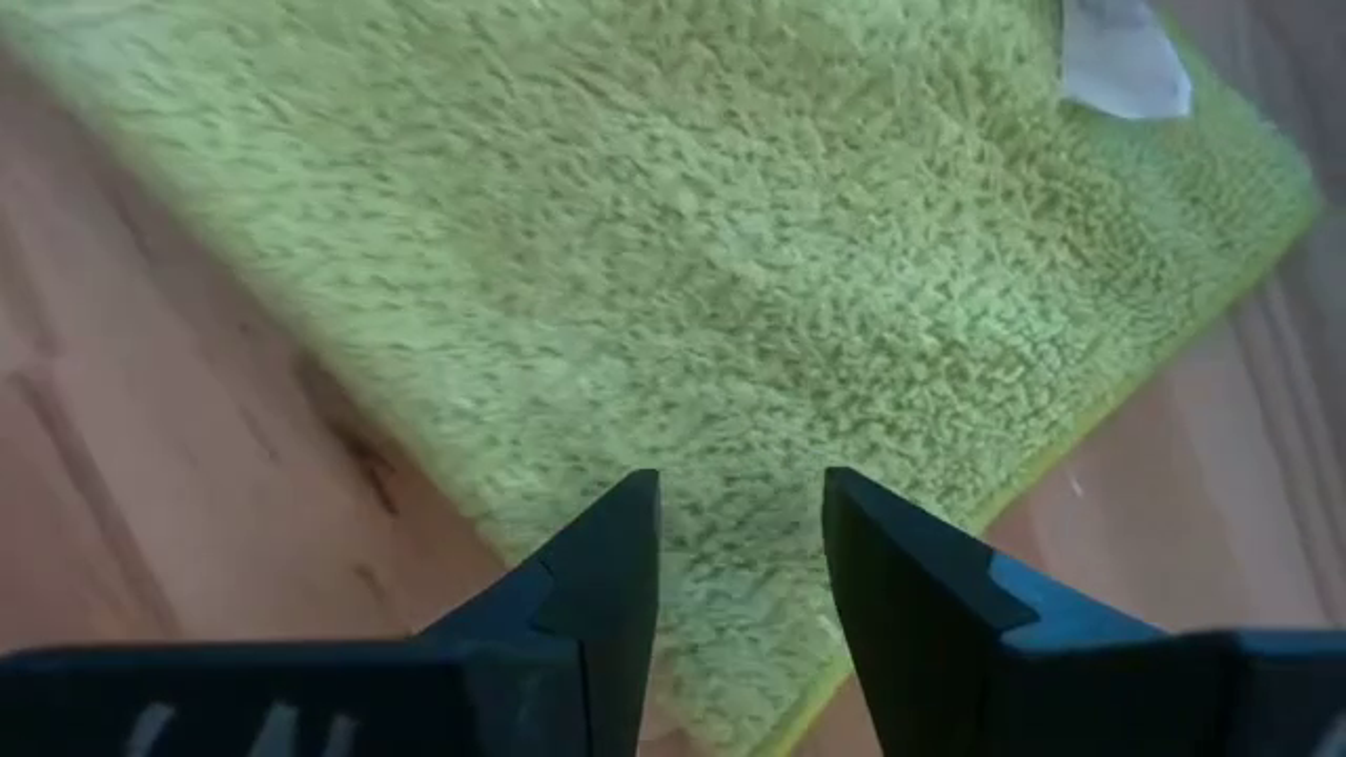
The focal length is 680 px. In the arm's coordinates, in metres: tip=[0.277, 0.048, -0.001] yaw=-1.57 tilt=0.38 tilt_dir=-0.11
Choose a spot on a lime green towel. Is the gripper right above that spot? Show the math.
Lime green towel: pixel (730, 242)
Spot straight below the gripper: (733, 484)
Gap right in the image ≈ -0.001 m
Gap up in the image ≈ 0.044 m
Image right, in the arm's axes = (cos(yaw), sin(yaw)) = (cos(-1.57), sin(-1.57)) = (0.001, -1.000)
Image up, in the arm's axes = (-sin(yaw), cos(yaw)) = (1.000, 0.001)
Move = gap right × image right + gap up × image up = -0.001 × (0.001, -1.000) + 0.044 × (1.000, 0.001) = (0.044, 0.001) m
Goal = tip + move = (0.277, 0.048) + (0.044, 0.001) = (0.321, 0.049) m
Distance to move = √(0.044² + 0.001²) = 0.044 m
Lined up (within 0.02 m)? 0.044 ≥ 0.02, so no
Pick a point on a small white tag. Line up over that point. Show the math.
Small white tag: pixel (1124, 74)
Spot straight below the gripper: (733, 484)
Gap right in the image ≈ 0.076 m
Gap up in the image ≈ 0.078 m
Image right, in the arm's axes = (cos(yaw), sin(yaw)) = (cos(-1.57), sin(-1.57)) = (0.001, -1.000)
Image up, in the arm's axes = (-sin(yaw), cos(yaw)) = (1.000, 0.001)
Move = gap right × image right + gap up × image up = 0.076 × (0.001, -1.000) + 0.078 × (1.000, 0.001) = (0.078, -0.076) m
Goal = tip + move = (0.277, 0.048) + (0.078, -0.076) = (0.355, -0.028) m
Distance to move = √(0.078² + (-0.076)²) = 0.109 m
Lined up before moving (within 0.02 m)? 0.109 ≥ 0.02, so no
